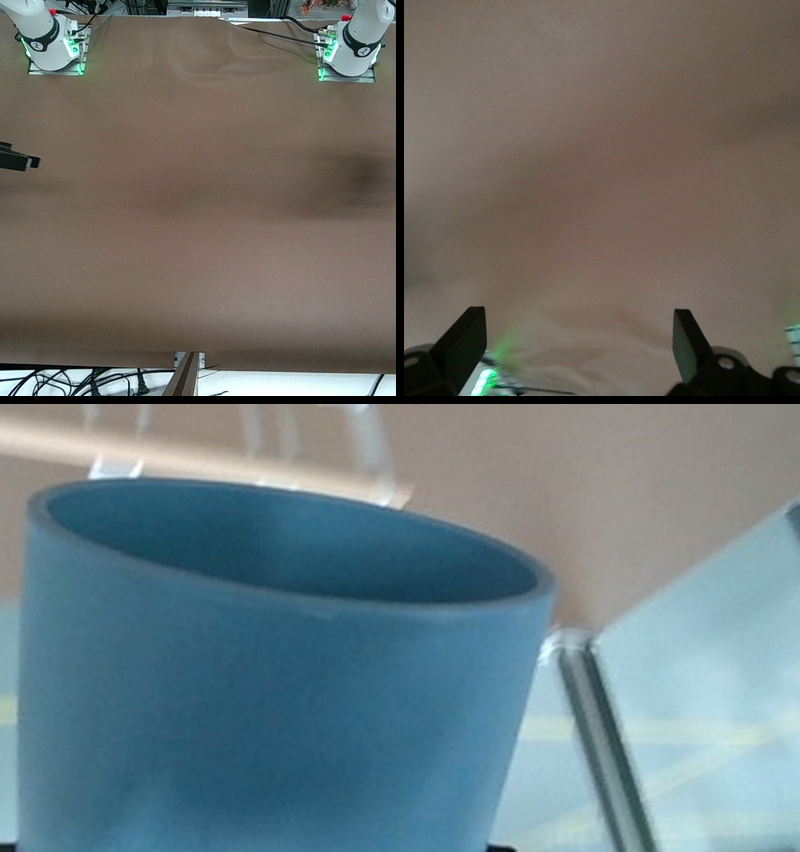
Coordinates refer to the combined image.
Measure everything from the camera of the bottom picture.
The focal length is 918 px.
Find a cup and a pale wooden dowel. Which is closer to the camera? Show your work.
Cup: at (256, 780), depth ≈ 10.5 cm
Pale wooden dowel: at (100, 438), depth ≈ 35.4 cm
Comparison: 10.5 < 35.4
Answer: cup
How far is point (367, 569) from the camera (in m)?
0.167
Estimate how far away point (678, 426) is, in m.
0.705
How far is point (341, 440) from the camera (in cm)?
65.4
